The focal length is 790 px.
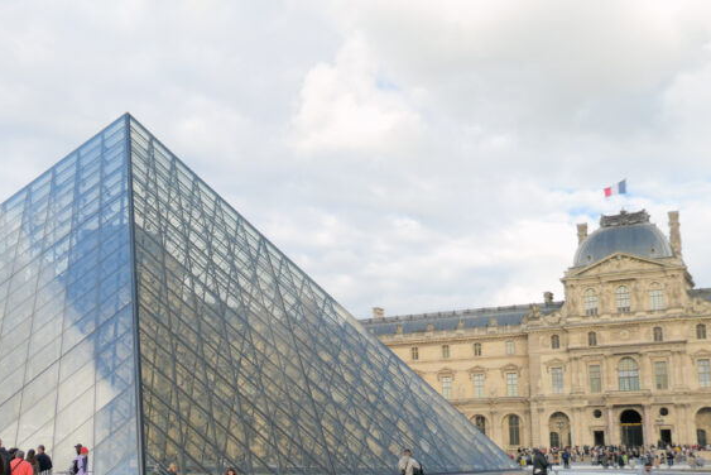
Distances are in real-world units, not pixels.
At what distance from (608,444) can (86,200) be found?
5019 centimetres

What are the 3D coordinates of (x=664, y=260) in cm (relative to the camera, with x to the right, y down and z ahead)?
(2341, 192, 6321)

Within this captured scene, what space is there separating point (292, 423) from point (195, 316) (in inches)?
140

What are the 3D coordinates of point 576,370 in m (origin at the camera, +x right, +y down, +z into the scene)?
(17.48, 10.71, 64.62)

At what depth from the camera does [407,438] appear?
2151 cm

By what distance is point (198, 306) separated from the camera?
1969cm

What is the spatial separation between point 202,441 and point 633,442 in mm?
54051

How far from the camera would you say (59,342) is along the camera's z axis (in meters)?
17.2

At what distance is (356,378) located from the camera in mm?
22477

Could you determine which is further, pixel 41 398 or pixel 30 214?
pixel 30 214

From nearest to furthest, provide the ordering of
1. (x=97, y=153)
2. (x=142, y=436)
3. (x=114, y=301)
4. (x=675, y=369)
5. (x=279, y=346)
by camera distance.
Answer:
(x=142, y=436), (x=114, y=301), (x=279, y=346), (x=97, y=153), (x=675, y=369)

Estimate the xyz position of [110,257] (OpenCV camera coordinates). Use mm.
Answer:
(-6103, 479, 19274)

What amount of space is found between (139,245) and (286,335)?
5.01 m

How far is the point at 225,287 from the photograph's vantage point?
2158 cm

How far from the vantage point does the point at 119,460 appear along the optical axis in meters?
14.8

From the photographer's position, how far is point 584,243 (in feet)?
228

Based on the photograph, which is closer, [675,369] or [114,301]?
[114,301]

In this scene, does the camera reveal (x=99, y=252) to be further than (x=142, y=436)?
Yes

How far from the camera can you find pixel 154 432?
15313 mm

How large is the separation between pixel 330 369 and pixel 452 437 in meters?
4.90

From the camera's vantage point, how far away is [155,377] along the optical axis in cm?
1638

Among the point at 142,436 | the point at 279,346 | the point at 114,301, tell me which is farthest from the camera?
the point at 279,346

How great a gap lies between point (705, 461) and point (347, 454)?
35.3m
